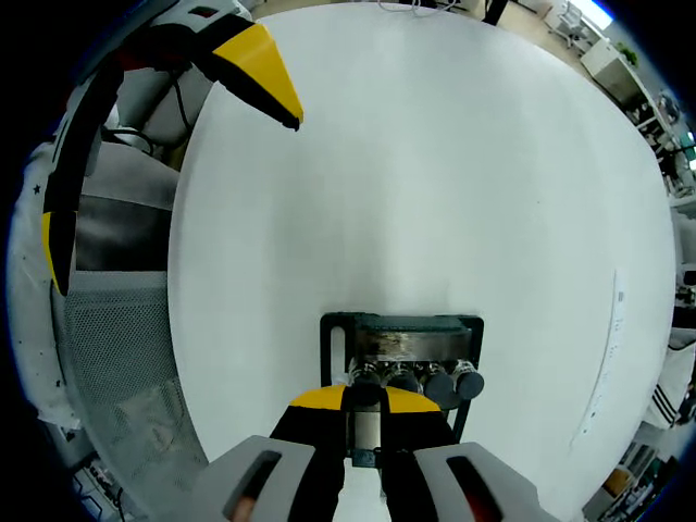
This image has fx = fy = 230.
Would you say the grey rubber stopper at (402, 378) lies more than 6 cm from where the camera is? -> yep
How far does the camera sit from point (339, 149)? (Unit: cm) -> approximately 18.1 cm
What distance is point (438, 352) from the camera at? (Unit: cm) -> approximately 13.9 cm
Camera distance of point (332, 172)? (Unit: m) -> approximately 0.182 m
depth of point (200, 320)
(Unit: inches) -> approximately 7.5 in
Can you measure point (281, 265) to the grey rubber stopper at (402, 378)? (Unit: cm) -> approximately 13.0 cm
